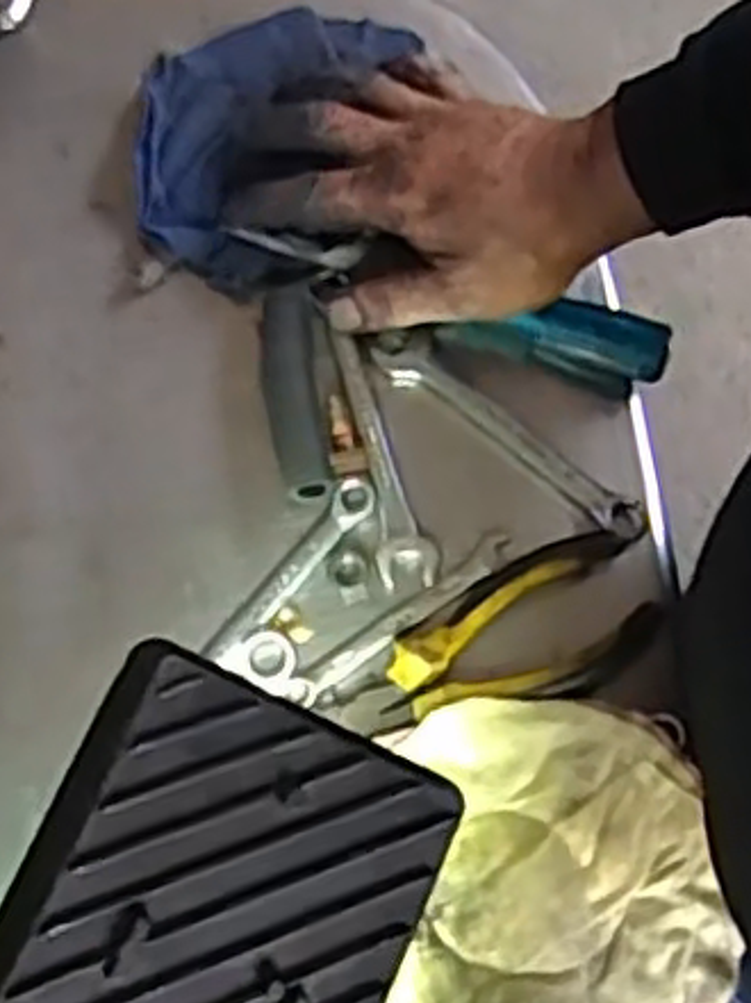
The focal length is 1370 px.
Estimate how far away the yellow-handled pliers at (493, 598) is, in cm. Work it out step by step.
Edge pixels: (378, 710), (664, 614)
Physical size across the view ≈ 12.1 cm
Apparent size = √((664 - 378)² + (710 - 614)²) = 302 px
Distance from the camera = focal length · physical size / apparent size = 1370 · 12.1 / 302 = 54.9 cm
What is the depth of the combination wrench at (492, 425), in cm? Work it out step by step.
Edge pixels: (383, 333), (626, 534)
Physical size across the view ≈ 13.4 cm
Apparent size = √((626 - 383)² + (534 - 333)²) = 315 px
Distance from the camera = focal length · physical size / apparent size = 1370 · 13.4 / 315 = 58.3 cm
